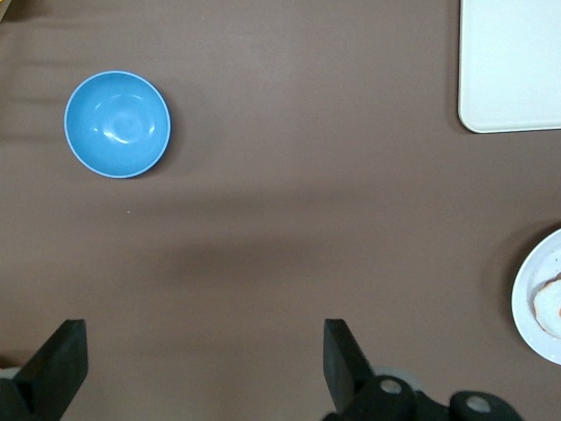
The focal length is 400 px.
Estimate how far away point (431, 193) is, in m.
0.567
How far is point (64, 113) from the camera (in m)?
0.499
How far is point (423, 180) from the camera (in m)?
0.565
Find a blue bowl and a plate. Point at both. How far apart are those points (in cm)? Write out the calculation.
Blue bowl: pixel (116, 114), depth ≈ 53.8 cm
Plate: pixel (541, 265), depth ≈ 56.7 cm
Difference across the image ≈ 63.0 cm
Depth difference = 56.7 - 53.8 = 2.9 cm
Distance = sqrt(difference across the image^2 + depth difference^2) = sqrt(63.0^2 + 2.9^2) = 63.1 cm
